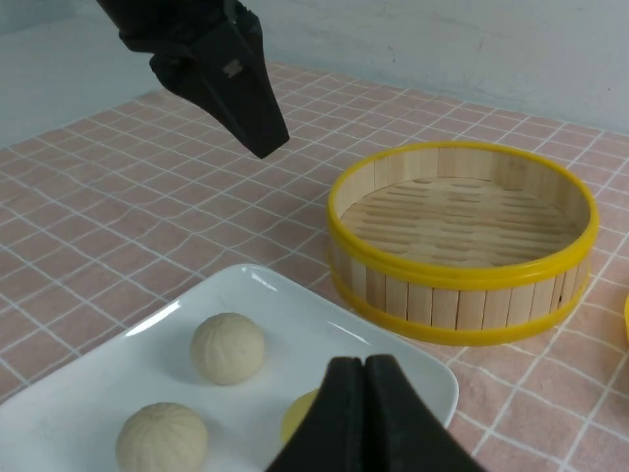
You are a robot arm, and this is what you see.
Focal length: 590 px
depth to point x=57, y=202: 696 millimeters
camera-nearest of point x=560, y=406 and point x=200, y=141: Point x=560, y=406
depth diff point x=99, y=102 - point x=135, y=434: 603 millimeters
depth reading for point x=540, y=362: 427 millimeters
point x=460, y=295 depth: 426 millimeters
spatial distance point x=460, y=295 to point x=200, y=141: 493 millimeters
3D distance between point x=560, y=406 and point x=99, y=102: 823 millimeters
